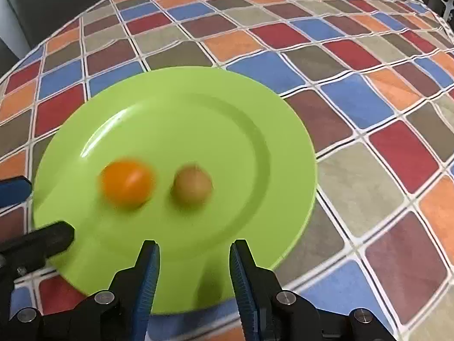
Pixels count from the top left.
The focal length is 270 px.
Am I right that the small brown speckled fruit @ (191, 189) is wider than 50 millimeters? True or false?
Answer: false
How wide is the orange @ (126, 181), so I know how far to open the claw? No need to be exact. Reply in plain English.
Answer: Measured across, the orange @ (126, 181) comes to 36 millimeters.
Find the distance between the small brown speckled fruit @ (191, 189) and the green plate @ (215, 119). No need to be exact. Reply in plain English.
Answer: The real-world distance between the small brown speckled fruit @ (191, 189) and the green plate @ (215, 119) is approximately 83 millimeters.
